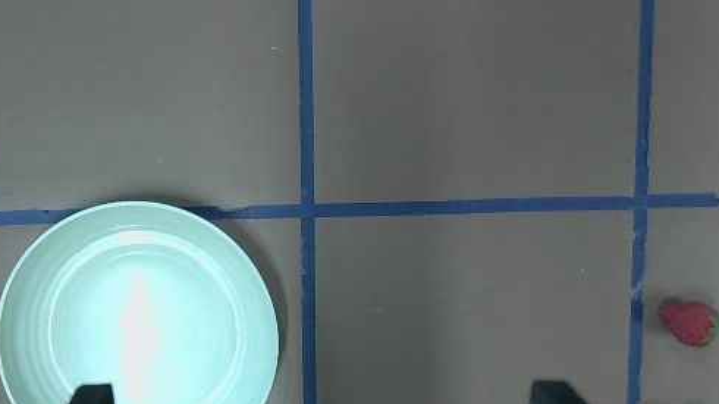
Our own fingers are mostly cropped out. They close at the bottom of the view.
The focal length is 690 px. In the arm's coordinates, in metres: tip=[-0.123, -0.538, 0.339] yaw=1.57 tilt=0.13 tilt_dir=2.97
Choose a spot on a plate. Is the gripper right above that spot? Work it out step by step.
Plate: at (134, 296)
Where the gripper would land: (288, 249)
Gap right in the picture ≈ -0.112 m
Gap up in the picture ≈ -0.032 m
Picture right, in the arm's axes = (cos(yaw), sin(yaw)) = (cos(1.57), sin(1.57)) = (0.001, 1.000)
Picture up, in the arm's axes = (-sin(yaw), cos(yaw)) = (-1.000, 0.001)
Move = gap right × picture right + gap up × picture up = -0.112 × (0.001, 1.000) + (-0.032) × (-1.000, 0.001) = (0.032, -0.112) m
Target = tip + move = (-0.123, -0.538) + (0.032, -0.112) = (-0.091, -0.650) m
Length of the move = √(0.032² + (-0.112)²) = 0.116 m
Lined up (within 0.02 m)? 0.116 ≥ 0.02, so no
